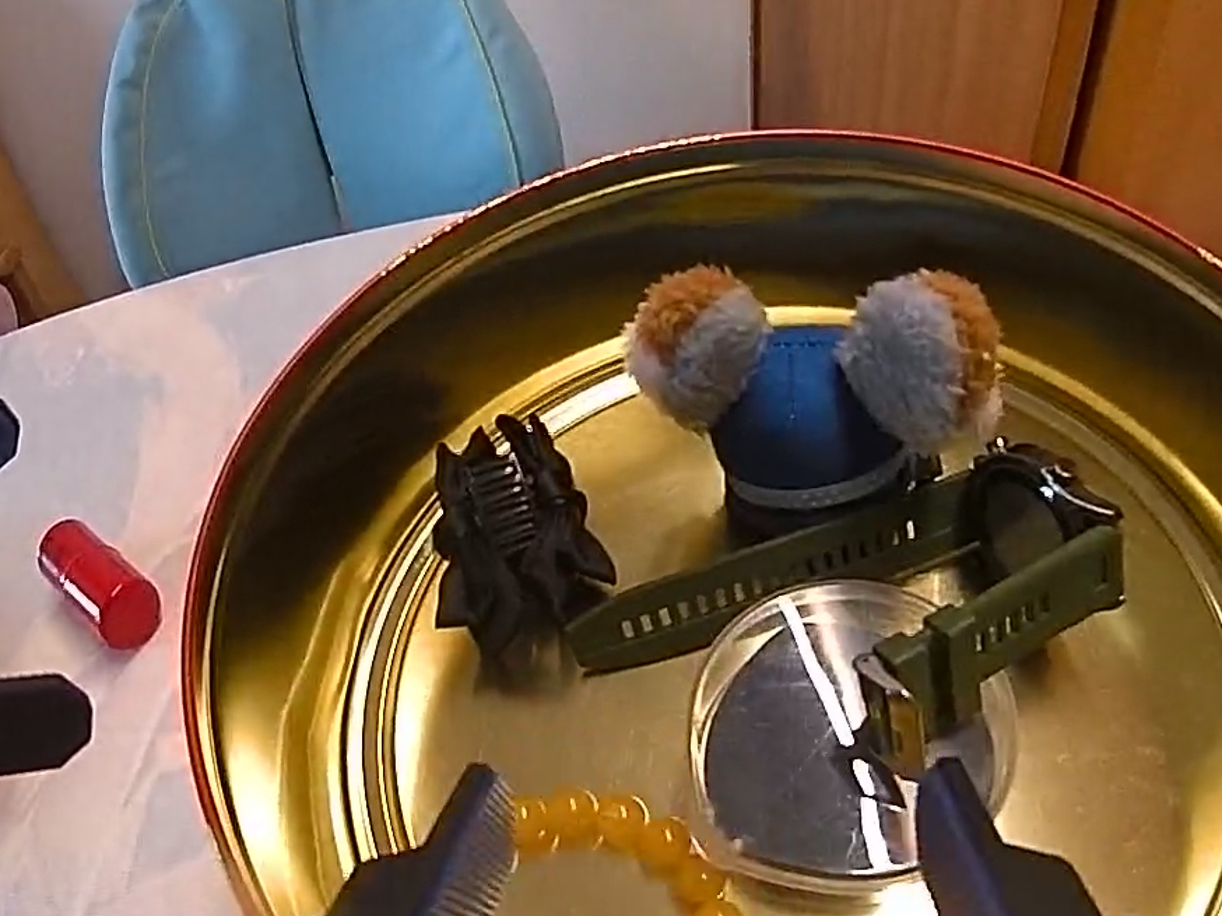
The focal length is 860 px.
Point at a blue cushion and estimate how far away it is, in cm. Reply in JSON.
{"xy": [322, 79], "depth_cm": 61.4}
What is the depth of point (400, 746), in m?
0.207
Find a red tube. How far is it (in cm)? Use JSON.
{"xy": [98, 590], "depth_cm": 21.7}
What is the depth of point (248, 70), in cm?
57.8
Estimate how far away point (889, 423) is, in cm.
19.6
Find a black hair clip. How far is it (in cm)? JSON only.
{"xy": [515, 553], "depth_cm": 21.2}
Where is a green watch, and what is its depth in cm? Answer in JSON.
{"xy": [1007, 526], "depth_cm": 21.6}
